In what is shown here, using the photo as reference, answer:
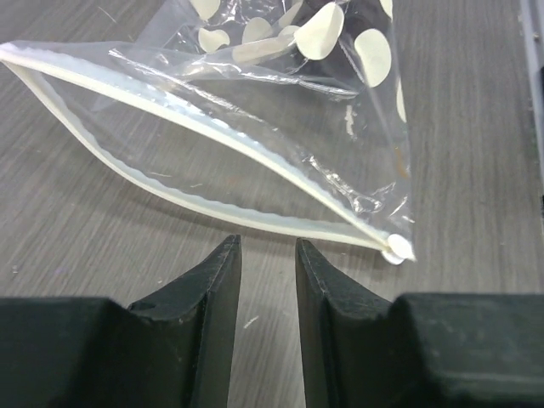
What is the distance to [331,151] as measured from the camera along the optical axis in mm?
240

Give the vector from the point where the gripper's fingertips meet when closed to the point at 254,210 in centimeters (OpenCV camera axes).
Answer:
(-0.9, -1.4, 6.9)

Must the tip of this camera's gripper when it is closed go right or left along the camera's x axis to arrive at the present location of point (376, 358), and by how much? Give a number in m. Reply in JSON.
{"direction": "right", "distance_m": 0.017}

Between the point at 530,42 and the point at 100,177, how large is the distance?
42.4 cm

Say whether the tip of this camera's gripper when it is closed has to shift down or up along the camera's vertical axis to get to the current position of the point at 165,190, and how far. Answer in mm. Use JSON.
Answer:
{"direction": "up", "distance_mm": 26}

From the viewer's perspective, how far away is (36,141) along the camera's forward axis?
229mm

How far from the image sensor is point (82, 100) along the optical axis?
250 mm

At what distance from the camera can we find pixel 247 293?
19.2 cm

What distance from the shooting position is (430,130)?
0.267m

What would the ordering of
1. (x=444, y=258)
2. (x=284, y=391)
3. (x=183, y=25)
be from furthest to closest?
(x=183, y=25), (x=444, y=258), (x=284, y=391)

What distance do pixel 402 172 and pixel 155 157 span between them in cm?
17.6

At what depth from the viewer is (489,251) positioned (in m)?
0.219

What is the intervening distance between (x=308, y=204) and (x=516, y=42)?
0.299 meters

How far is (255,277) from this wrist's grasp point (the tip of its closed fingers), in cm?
5.5

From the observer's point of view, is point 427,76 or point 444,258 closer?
point 444,258

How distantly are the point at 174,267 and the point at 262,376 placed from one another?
0.077 m

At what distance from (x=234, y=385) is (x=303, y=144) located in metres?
0.159

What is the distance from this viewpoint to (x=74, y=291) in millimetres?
184

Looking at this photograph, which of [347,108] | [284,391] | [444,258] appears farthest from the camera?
[347,108]

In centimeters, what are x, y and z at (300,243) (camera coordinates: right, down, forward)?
(1.1, 1.5, 13.5)

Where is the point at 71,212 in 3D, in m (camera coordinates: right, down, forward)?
(-0.125, 0.004, 0.207)

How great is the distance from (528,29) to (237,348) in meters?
0.426

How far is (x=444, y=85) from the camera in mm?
294

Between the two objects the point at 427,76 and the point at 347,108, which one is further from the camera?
the point at 427,76

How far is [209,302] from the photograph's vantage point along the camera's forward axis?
77mm

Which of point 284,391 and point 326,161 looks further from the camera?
point 326,161

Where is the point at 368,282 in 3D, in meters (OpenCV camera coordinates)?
(0.058, 0.047, 0.202)
